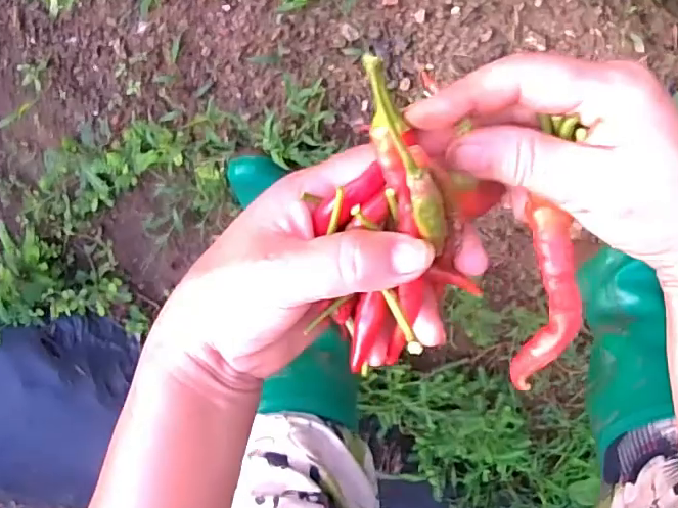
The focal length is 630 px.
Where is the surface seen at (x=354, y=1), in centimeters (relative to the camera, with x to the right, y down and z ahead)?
(0.5, -23.4, 55.2)

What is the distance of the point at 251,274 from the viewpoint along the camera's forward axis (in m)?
0.242

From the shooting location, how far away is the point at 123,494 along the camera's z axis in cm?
24.9

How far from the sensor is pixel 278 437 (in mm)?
536

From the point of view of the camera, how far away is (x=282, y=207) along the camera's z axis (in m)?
0.258

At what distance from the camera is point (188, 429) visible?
25.5 cm

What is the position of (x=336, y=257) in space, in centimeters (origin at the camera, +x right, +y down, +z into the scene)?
(-0.1, 0.1, 22.8)

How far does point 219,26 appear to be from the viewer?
0.585 meters

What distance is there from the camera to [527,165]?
0.717 feet

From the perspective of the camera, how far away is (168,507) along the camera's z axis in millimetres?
246

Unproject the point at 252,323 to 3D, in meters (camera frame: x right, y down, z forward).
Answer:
(-0.034, 0.026, 0.247)

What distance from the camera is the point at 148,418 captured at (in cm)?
25.5
